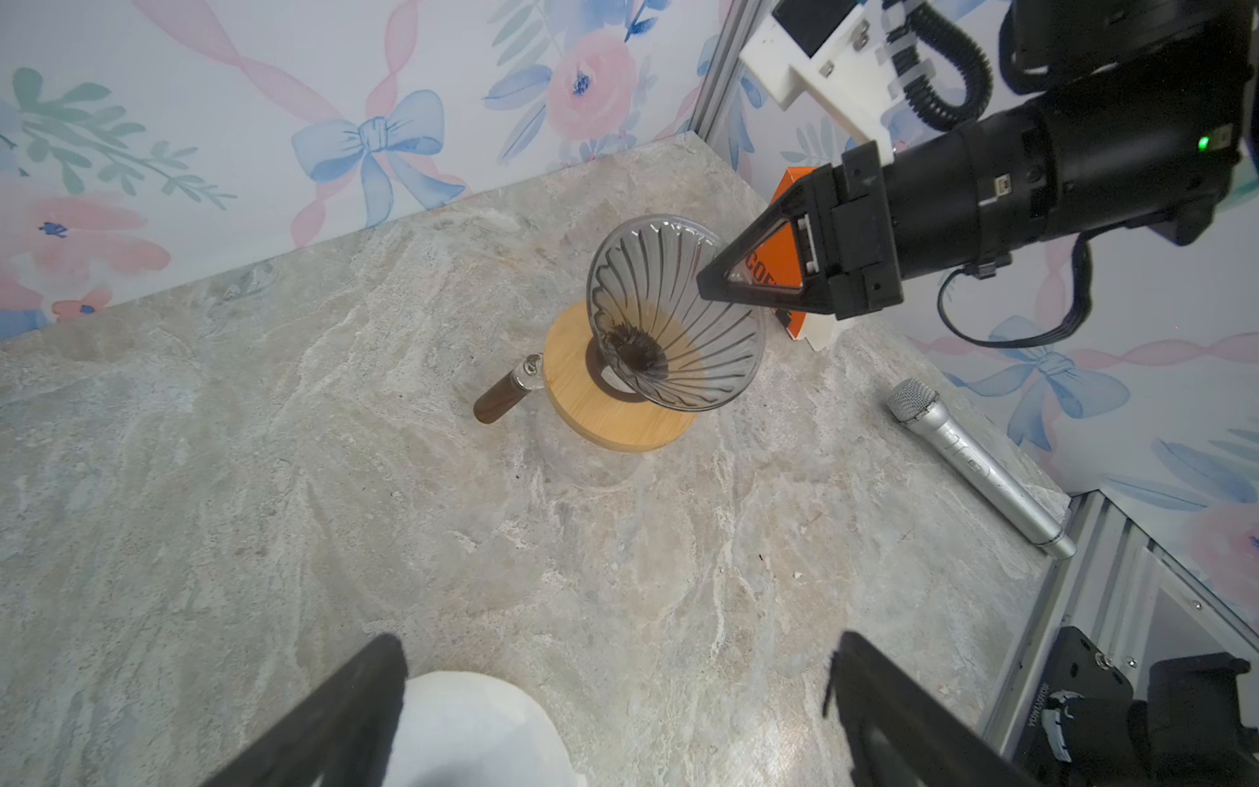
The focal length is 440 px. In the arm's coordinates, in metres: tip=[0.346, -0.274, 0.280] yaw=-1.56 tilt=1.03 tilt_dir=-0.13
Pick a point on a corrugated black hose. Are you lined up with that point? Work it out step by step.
Corrugated black hose: pixel (938, 31)
Where the gripper would land, going straight down: (533, 682)
Gap right in the picture ≈ 0.139 m
Gap up in the picture ≈ 0.230 m
Picture right, in the arm's axes = (cos(yaw), sin(yaw)) = (cos(-1.56), sin(-1.56)) = (0.011, -1.000)
Picture up, in the arm's axes = (-sin(yaw), cos(yaw)) = (1.000, 0.011)
Move = gap right × picture right + gap up × picture up = 0.139 × (0.011, -1.000) + 0.230 × (1.000, 0.011) = (0.232, -0.136) m
New position = tip + move = (0.346, -0.274) + (0.232, -0.136) = (0.578, -0.410) m
Length of the move = √(0.232² + (-0.136)²) = 0.269 m
Lined up (within 0.02 m)? 0.269 ≥ 0.02, so no
